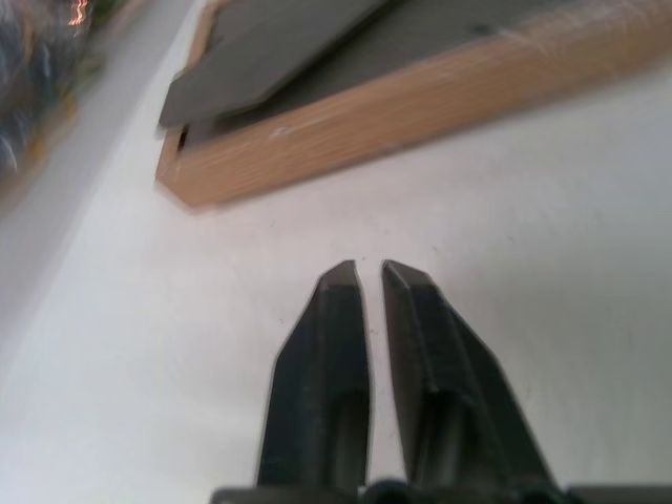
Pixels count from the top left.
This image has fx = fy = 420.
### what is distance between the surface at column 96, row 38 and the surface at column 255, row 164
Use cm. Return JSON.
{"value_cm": 25.6}

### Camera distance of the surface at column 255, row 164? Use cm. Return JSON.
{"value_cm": 14.8}

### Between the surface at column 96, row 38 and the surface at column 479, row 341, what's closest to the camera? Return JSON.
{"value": "surface at column 479, row 341"}

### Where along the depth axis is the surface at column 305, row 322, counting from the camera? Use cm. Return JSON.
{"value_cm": 7.5}

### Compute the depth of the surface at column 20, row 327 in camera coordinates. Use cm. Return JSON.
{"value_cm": 19.4}

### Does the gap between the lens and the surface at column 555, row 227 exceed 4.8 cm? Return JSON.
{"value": true}

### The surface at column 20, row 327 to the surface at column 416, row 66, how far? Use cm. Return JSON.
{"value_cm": 20.8}

